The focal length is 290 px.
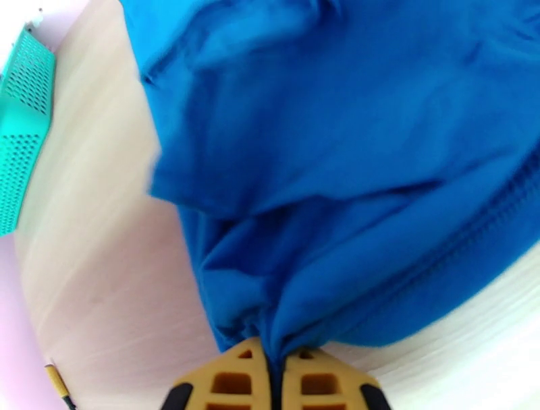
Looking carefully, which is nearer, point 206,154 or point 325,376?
point 325,376

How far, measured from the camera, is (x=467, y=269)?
3.51 inches

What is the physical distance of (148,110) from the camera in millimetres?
169

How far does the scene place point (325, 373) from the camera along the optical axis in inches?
2.65

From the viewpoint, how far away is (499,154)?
85 mm

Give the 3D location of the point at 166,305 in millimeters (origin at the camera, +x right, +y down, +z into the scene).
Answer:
(-65, 57, 156)

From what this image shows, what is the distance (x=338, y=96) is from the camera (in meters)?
0.117

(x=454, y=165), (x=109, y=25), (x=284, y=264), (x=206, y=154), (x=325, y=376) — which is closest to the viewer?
(x=325, y=376)

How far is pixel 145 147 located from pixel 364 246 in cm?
14.5

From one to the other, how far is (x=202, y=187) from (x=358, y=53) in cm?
10.1

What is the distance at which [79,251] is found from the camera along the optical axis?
207 millimetres

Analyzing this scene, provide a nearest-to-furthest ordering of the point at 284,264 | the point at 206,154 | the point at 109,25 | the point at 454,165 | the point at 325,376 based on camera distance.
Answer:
the point at 325,376
the point at 454,165
the point at 284,264
the point at 206,154
the point at 109,25

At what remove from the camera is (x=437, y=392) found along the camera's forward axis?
0.091 m

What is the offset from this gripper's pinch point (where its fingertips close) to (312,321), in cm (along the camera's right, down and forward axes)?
(1.2, -0.8, 0.7)

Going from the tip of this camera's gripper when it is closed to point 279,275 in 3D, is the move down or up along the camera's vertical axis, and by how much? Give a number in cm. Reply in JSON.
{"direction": "up", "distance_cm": 2.1}

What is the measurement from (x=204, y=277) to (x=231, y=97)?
0.093m

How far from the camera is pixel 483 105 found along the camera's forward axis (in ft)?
0.286

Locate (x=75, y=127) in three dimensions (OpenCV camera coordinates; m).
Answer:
(-0.200, -0.084, 0.222)

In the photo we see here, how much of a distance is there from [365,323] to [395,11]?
0.147 metres

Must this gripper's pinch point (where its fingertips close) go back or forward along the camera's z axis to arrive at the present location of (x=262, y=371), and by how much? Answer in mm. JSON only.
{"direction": "back", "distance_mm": 23}

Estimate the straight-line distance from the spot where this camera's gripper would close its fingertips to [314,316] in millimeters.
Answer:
17

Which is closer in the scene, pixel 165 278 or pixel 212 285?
pixel 212 285

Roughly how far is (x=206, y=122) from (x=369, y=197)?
93 mm

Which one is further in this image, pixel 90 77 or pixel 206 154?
pixel 90 77

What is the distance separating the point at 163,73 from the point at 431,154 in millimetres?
169

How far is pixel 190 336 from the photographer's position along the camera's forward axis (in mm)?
148

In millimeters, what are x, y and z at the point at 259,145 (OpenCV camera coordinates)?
(-7, -31, 132)
